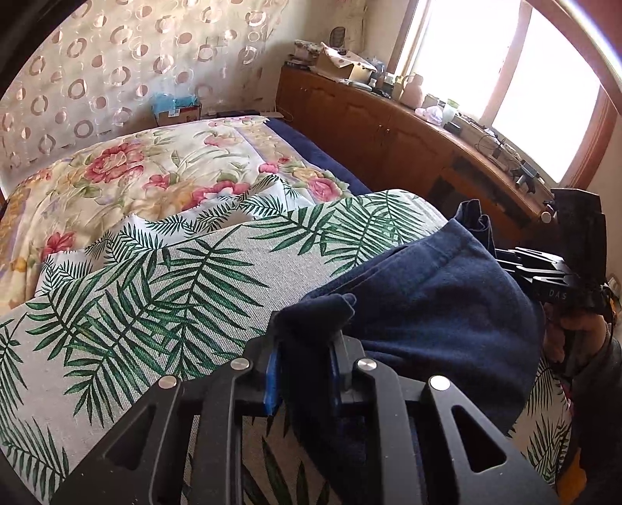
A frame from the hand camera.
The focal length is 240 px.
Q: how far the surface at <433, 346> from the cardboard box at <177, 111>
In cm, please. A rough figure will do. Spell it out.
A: One hundred sixty-five centimetres
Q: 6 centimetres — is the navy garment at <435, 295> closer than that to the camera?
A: No
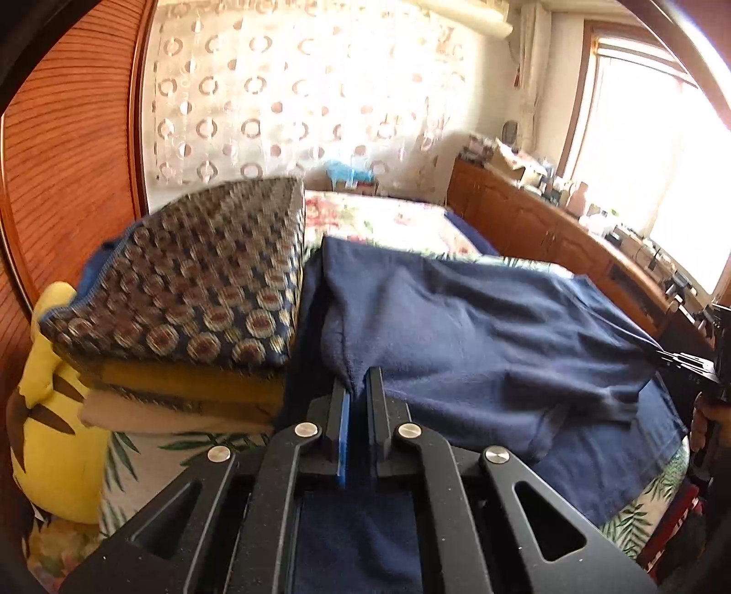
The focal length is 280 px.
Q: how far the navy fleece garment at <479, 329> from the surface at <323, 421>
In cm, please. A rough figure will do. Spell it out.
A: Twenty-one centimetres
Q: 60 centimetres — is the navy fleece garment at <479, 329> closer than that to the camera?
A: Yes
